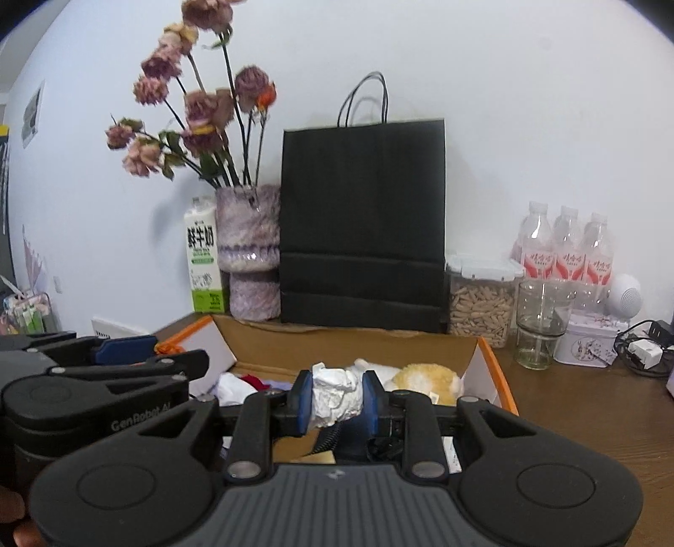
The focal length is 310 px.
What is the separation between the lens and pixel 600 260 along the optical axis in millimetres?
383

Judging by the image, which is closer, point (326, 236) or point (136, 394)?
point (136, 394)

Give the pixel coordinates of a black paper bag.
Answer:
[362,227]

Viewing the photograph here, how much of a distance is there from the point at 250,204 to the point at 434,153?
0.983 ft

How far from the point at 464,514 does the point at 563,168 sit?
1.920 ft

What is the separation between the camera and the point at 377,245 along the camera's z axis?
44.7cm

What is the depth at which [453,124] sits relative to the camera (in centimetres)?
44.8

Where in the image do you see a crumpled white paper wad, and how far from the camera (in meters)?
(337, 391), 0.138 meters

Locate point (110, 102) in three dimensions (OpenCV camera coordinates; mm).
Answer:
(-756, -671, 663)

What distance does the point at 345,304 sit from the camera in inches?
19.15

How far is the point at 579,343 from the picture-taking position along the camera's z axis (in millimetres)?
360

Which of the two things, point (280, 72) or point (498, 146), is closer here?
point (498, 146)

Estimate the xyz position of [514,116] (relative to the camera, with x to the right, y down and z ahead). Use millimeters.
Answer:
(305, -323, 404)

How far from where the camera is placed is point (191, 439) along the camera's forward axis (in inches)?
2.46

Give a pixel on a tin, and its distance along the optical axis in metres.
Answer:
(589, 340), 0.350 metres

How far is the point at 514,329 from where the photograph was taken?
0.430 metres

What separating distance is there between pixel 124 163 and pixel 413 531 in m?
0.596

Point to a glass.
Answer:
(539, 328)

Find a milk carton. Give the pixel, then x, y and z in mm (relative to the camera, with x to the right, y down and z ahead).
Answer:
(203, 257), at (-265, -92, 576)

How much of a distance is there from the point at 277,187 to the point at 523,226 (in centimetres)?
42.3

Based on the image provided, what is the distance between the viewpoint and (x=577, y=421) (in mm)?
256

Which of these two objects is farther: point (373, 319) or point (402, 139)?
point (373, 319)
